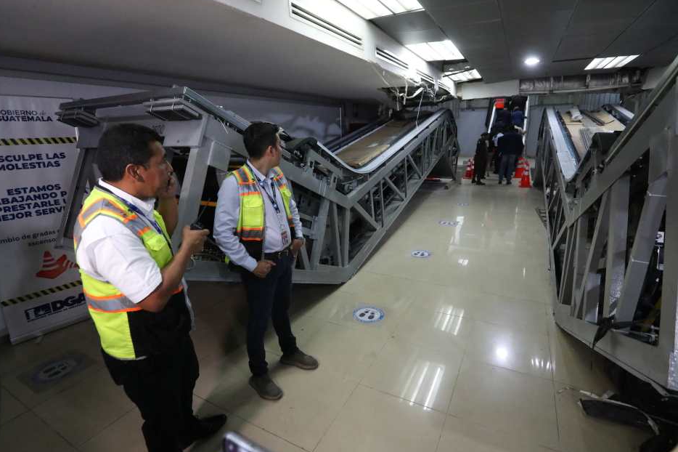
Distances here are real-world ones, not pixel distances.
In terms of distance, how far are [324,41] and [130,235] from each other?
111 inches

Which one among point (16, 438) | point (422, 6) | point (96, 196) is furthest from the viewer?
point (422, 6)

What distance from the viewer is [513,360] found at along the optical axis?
2.50m

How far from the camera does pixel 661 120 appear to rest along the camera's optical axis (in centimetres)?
142

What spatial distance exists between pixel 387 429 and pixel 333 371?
61cm

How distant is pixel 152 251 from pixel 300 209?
1962 millimetres

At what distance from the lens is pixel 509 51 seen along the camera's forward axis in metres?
5.45

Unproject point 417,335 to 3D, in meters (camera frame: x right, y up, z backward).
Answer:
(0.71, -0.98, -2.83)

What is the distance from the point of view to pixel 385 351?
265 cm

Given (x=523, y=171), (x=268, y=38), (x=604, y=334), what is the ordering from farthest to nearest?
(x=523, y=171) > (x=268, y=38) > (x=604, y=334)

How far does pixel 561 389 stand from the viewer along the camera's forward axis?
2.20 meters

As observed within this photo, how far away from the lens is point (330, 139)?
23.3 feet

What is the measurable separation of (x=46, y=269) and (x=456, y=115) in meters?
13.4

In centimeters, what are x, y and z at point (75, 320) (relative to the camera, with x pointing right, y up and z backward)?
(-273, -98, -330)

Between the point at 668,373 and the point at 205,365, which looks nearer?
the point at 668,373

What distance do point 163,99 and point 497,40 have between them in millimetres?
5085

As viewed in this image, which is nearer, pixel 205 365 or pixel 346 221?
pixel 205 365

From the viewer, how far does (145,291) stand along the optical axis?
1.18 meters

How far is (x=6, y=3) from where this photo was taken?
5.86ft

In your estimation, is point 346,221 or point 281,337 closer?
point 281,337

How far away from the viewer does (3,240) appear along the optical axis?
281 cm

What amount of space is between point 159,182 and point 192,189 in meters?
0.54

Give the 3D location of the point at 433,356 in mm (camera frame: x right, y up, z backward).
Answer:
(768, -1053, -2564)
